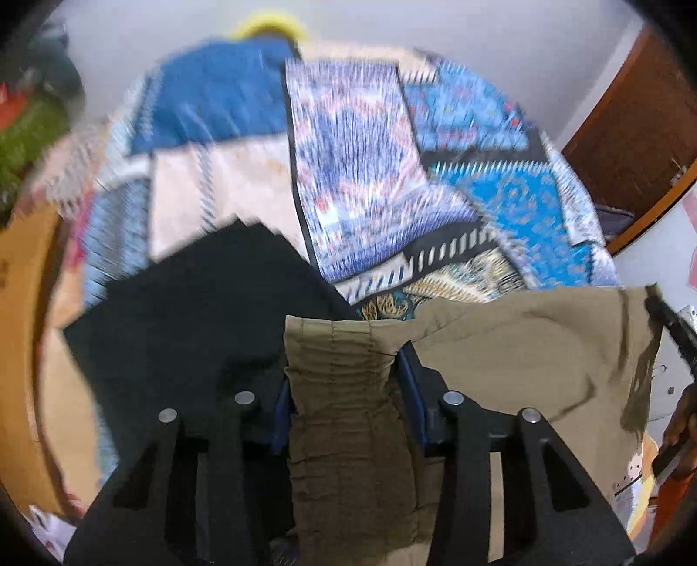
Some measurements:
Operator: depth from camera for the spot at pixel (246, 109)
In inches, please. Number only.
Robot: 9.6
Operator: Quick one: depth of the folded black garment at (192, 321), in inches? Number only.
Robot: 7.3
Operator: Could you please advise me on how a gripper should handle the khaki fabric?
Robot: Pinch a fold of the fabric firmly and lift it slowly so that it doesn't slip or snag.
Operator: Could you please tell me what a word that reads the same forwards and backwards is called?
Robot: A palindrome.
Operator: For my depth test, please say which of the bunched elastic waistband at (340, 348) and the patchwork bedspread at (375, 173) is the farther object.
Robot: patchwork bedspread
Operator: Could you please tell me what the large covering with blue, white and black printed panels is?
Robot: It appears to be a patchwork bedspread.
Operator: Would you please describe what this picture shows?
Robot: A gripper with dark jaws is at a khaki piece of fabric, with a black cloth beside it and a colourful patchwork cover spread out behind.
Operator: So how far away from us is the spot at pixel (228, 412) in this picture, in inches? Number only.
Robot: 2.6
